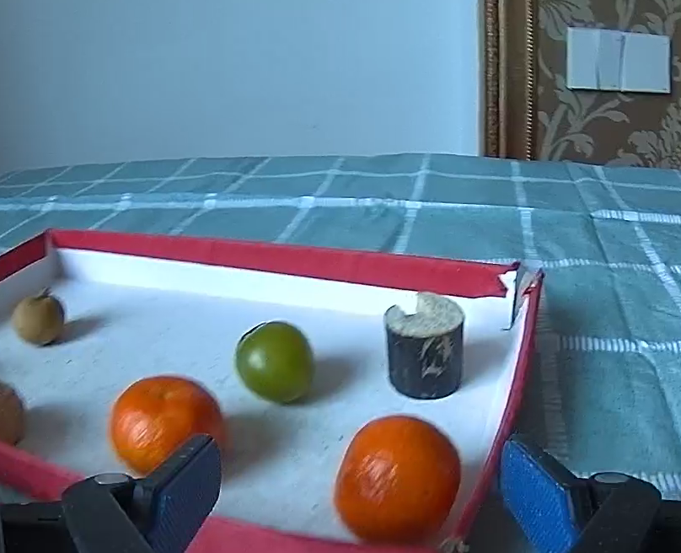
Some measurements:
(1) what depth is point x=438, y=214 at
Use m.
Solution: Measured from the camera, point x=438, y=214 is 0.498 meters away.
(2) I need the actual distance from point x=438, y=214 to point x=401, y=80, not the on-screen one. Use m.
Solution: The straight-line distance between point x=438, y=214 and point x=401, y=80 is 0.464 meters.
(3) What's the spatial distance between point x=621, y=40 and point x=265, y=402? Use m.
Solution: As the crow flies, point x=621, y=40 to point x=265, y=402 is 0.799 meters.
(4) Report the depth value at point x=621, y=40. Use m.
Solution: Along the camera's viewing axis, point x=621, y=40 is 0.808 meters out.
(5) What distance separates point x=619, y=100 from the camera? Use m.
Solution: Relative to the camera, point x=619, y=100 sits at a depth of 0.847 meters.
(6) How far is point x=401, y=80 from where the picture was taken? Use m.
Solution: The camera is separated from point x=401, y=80 by 0.896 meters.
(7) Estimate depth: point x=680, y=467. Use m.
Solution: The distance between the lens and point x=680, y=467 is 0.214 meters.
(8) More than 0.26 meters between the camera and point x=572, y=183?
Solution: Yes.
